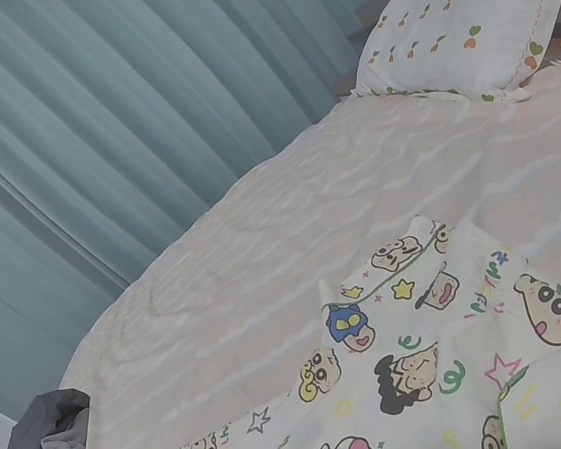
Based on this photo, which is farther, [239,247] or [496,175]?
[239,247]

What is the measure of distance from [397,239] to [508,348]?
0.18 meters

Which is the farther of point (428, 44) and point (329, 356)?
point (428, 44)

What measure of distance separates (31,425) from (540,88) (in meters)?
1.14

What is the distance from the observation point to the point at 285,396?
251mm

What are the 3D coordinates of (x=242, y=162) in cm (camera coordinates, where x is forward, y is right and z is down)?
(147.9, -17.0, -27.6)

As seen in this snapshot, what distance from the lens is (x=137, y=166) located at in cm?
140.9

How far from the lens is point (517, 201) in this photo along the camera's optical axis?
9.79 inches

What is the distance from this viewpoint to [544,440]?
0.10 meters

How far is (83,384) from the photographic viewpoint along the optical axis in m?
0.80

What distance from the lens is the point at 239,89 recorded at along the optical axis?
1375mm

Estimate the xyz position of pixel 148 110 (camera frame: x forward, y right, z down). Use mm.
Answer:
(1346, -552, -497)

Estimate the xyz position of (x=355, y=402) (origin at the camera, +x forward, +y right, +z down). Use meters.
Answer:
(0.197, 0.053, 0.123)

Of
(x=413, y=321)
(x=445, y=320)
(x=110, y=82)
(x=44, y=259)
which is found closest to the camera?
(x=445, y=320)

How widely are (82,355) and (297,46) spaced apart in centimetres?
151.8

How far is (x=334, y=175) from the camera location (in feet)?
1.96

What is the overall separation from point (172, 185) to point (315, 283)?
4.053 feet

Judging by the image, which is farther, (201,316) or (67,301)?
(67,301)

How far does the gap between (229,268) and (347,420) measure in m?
0.44

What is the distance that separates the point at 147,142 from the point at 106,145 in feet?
0.61

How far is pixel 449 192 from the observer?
0.33 metres

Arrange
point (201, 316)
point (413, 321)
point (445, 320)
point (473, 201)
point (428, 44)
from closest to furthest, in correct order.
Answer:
point (445, 320)
point (413, 321)
point (473, 201)
point (201, 316)
point (428, 44)

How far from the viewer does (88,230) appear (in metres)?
1.45
